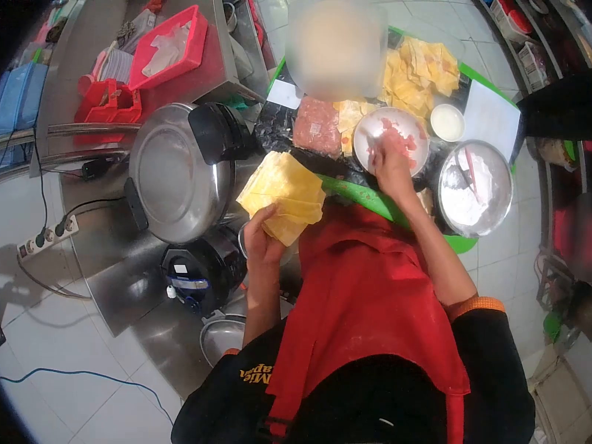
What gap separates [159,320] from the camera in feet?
2.513

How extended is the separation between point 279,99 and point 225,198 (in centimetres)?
28.8

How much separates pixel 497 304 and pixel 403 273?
0.185 meters

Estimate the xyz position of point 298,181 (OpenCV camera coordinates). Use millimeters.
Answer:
(4, -64, 357)

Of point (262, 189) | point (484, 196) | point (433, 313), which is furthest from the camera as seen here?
point (484, 196)

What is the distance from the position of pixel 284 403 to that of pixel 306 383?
0.030 meters

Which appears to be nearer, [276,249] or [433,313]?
[433,313]

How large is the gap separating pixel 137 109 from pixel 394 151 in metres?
0.848

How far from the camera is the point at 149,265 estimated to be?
0.756 m

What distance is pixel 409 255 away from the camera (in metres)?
0.395

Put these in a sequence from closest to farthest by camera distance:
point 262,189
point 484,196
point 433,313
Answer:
point 433,313 < point 262,189 < point 484,196

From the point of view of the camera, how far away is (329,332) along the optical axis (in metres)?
0.235

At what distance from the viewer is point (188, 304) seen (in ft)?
2.532

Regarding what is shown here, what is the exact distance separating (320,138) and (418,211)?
0.292 metres

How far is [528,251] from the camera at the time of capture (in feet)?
3.562

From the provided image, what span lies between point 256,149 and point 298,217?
28.1cm

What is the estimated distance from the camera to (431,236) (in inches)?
13.29

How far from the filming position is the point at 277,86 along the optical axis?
519 mm

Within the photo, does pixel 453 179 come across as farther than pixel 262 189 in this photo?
Yes

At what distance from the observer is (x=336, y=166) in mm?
534

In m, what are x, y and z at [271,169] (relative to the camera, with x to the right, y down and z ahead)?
(-0.043, -0.090, 0.379)

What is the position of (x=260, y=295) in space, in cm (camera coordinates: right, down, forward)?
(-6.6, 13.3, 39.6)

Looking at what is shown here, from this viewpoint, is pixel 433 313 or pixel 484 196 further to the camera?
pixel 484 196
